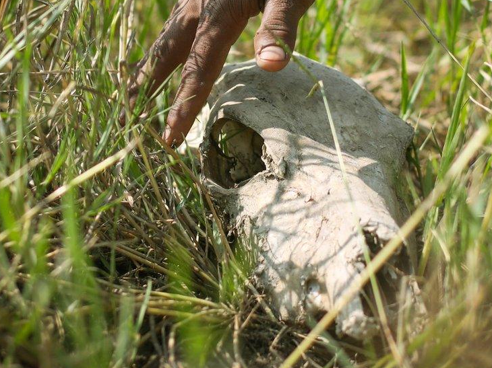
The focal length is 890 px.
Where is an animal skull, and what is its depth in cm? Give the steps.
Pixel: (307, 184)
Endpoints: (253, 63), (362, 338)
Size in the image = √((362 − 253)² + (338 − 63)²) = 296 px
Real size ≈ 20.0 cm
Depth = focal length × real size / size in the image = 890 × 20.0 / 296 = 60.1 cm
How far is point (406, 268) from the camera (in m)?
0.560
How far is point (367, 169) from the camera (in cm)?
60.4
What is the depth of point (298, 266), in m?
0.560
